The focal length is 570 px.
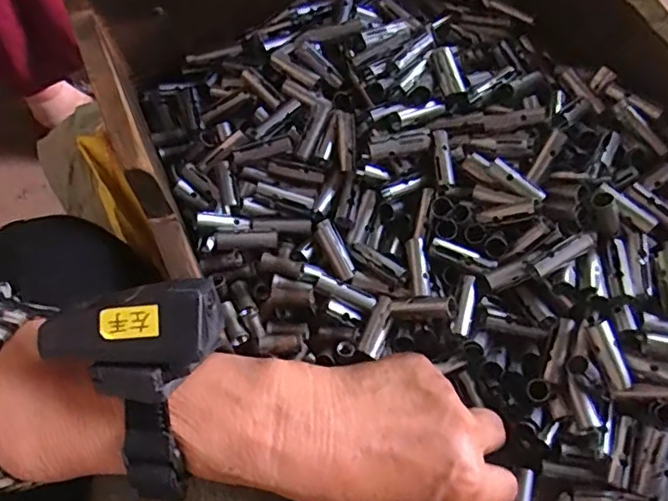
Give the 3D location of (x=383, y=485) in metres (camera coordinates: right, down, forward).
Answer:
(0.022, 0.104, 0.249)

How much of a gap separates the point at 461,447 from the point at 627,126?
22.5 centimetres

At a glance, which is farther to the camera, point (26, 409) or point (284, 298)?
point (284, 298)

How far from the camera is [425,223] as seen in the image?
344mm

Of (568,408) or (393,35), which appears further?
(393,35)

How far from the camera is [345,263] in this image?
0.342m

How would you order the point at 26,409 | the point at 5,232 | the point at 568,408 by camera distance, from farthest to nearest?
1. the point at 5,232
2. the point at 568,408
3. the point at 26,409

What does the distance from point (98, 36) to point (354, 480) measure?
297 millimetres

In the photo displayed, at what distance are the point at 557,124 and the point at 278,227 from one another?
18.2 cm

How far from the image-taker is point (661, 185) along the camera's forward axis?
0.332m

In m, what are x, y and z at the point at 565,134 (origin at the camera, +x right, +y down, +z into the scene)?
(0.140, -0.070, 0.341)

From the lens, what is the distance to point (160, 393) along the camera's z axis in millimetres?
229

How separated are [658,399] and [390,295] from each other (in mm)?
154

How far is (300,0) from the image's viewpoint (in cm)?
41.2

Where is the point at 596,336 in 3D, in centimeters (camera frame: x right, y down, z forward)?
(14.1, 4.6, 30.5)

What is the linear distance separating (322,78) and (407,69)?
5.7 centimetres

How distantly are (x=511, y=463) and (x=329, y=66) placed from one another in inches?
10.75

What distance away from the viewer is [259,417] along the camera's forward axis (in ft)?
0.820

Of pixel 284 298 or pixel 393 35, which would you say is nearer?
pixel 284 298

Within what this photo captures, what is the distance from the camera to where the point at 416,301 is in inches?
12.84

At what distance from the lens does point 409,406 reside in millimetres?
263

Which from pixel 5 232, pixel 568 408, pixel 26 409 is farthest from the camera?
pixel 5 232

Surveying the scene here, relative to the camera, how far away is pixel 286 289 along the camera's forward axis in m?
0.334
